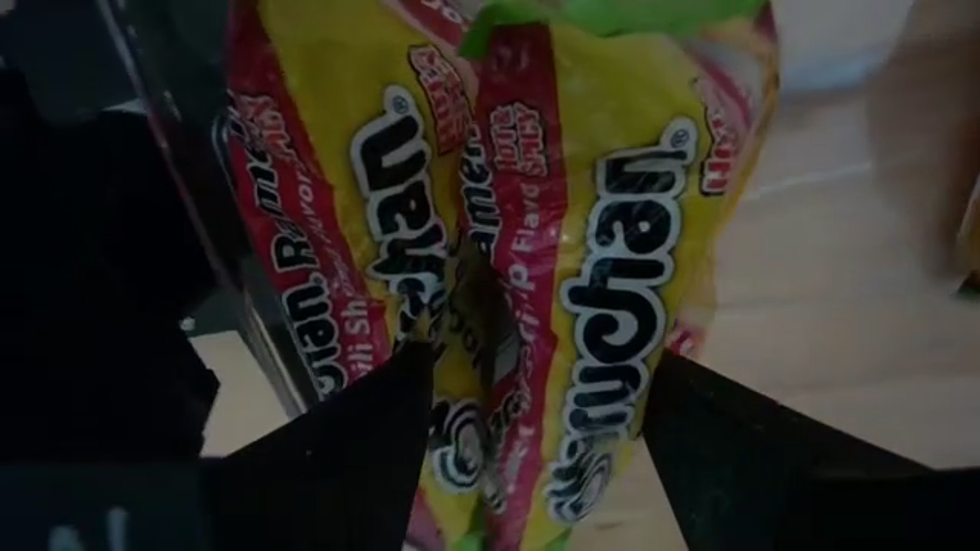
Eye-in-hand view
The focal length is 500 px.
Q1. How far to the side of the end effector does the packet near (620, 117) lie? Roughly is fine.
A1. 1 cm right

